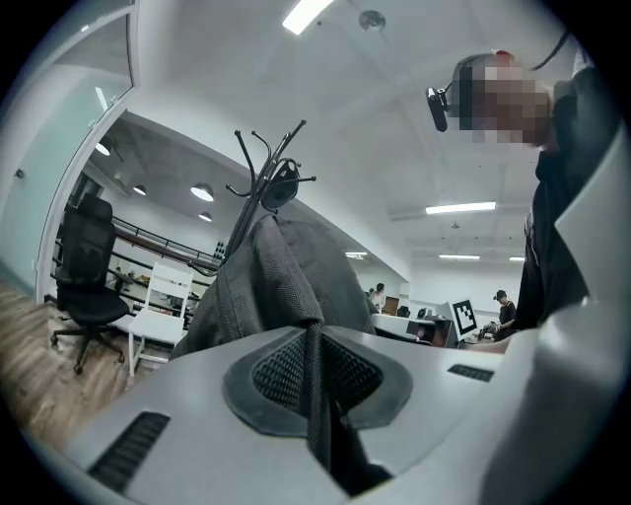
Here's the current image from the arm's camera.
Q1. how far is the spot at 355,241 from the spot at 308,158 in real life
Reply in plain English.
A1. Approximately 1.77 m.

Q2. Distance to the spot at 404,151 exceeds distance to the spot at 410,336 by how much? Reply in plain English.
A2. Close to 2.00 m.

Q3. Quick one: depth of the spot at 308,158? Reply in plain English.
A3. Depth: 2.15 m.

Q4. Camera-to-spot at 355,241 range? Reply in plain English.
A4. Its depth is about 2.93 m.

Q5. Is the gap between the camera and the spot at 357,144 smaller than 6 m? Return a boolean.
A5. true

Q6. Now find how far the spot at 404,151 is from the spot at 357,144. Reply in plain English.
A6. ~0.89 m

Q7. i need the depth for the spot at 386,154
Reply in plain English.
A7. I'd say 2.38 m.

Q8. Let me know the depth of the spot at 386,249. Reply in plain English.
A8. That's 3.95 m.

